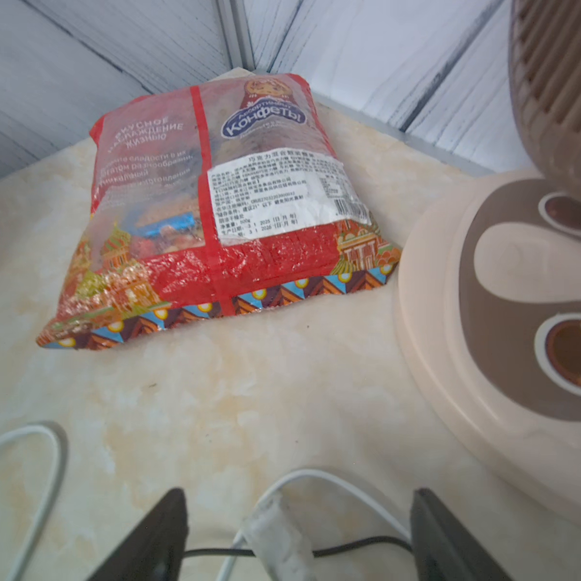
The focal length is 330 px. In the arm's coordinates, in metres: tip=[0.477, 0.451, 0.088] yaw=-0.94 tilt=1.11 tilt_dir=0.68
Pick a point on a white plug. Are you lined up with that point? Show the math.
White plug: at (280, 538)
Where the gripper would land if lowered straight down: (318, 517)
Error right in the picture: about -0.018 m
Error up in the picture: about -0.007 m
Picture right, in the arm's axes = (cos(yaw), sin(yaw)) = (cos(-0.94), sin(-0.94)) = (0.590, -0.808)
Picture up, in the arm's axes = (-sin(yaw), cos(yaw)) = (0.808, 0.590)
Move = error right * picture right + error up * picture up = -0.018 * (0.590, -0.808) + (-0.007) * (0.808, 0.590) = (-0.016, 0.010) m
New position = tip + move = (0.477, 0.451) + (-0.016, 0.010) = (0.461, 0.461) m
Distance to move = sqrt((-0.016)^2 + 0.010^2) = 0.019 m
Lined up (within 0.02 m)? 0.019 < 0.02, so yes
